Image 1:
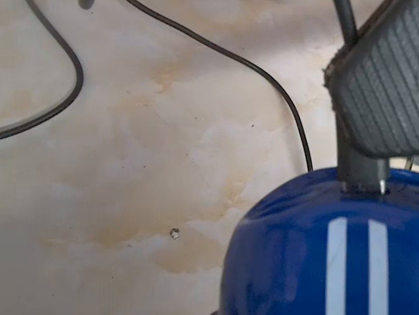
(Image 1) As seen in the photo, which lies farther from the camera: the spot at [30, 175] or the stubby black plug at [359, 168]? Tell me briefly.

My answer is the spot at [30, 175].

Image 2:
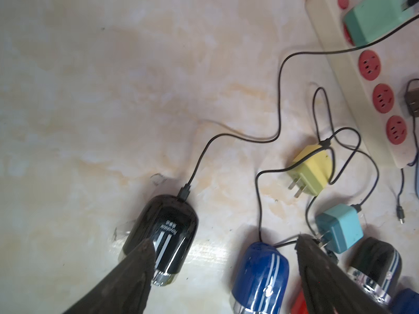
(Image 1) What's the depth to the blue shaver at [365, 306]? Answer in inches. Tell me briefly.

2.5 in.

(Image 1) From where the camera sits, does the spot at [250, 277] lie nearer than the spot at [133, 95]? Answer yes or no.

yes

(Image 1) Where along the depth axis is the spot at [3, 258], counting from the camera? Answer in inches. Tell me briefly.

Roughly 7.0 in from the viewpoint.

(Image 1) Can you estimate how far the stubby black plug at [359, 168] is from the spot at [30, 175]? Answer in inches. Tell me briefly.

Just about 5.7 in.

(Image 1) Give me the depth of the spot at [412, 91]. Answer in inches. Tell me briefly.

The spot at [412, 91] sits about 2.3 in away.

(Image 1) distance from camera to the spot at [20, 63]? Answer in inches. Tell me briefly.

I'd estimate 7.7 in.

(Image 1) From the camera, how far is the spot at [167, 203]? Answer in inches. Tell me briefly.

About 7.3 in from the camera.

